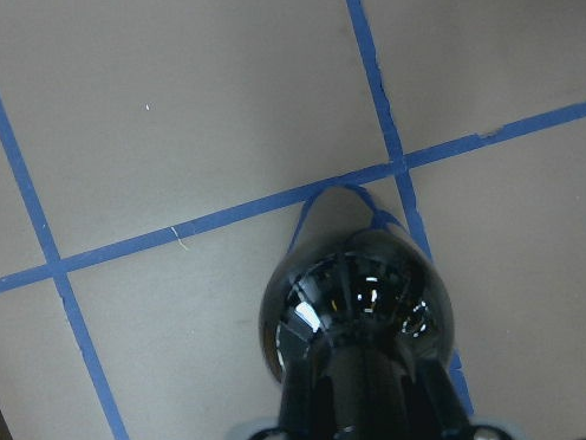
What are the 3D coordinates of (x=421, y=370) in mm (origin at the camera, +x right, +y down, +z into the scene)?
(35, 41, 151)

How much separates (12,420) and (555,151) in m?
0.420

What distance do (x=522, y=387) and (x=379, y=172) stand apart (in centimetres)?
18.2

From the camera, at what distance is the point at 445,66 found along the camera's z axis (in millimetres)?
339

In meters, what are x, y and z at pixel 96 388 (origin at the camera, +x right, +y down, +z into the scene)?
(-0.138, 0.118, 0.398)

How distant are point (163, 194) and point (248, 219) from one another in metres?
0.059

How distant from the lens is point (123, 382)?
0.396m

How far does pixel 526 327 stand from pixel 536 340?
0.040 ft

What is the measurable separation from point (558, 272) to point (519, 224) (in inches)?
1.72

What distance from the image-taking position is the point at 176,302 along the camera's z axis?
38.2cm

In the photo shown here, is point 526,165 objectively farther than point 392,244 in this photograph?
Yes

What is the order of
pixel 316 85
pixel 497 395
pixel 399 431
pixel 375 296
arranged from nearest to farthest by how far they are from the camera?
1. pixel 399 431
2. pixel 375 296
3. pixel 316 85
4. pixel 497 395

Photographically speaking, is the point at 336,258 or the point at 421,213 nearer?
the point at 336,258

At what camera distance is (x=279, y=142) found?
35.5 cm

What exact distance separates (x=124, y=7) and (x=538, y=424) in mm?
396

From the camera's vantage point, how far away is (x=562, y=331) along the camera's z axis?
36.9 cm

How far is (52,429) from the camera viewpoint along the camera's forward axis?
40.7 centimetres

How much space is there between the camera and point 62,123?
14.27 inches

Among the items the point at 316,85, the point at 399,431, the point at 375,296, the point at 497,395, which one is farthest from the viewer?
the point at 497,395

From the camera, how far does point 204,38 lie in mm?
345

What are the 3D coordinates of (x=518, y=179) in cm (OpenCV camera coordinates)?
(14.8, -2.7, 35.0)

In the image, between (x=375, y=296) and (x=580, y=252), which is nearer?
(x=375, y=296)

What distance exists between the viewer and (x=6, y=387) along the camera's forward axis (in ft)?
1.320
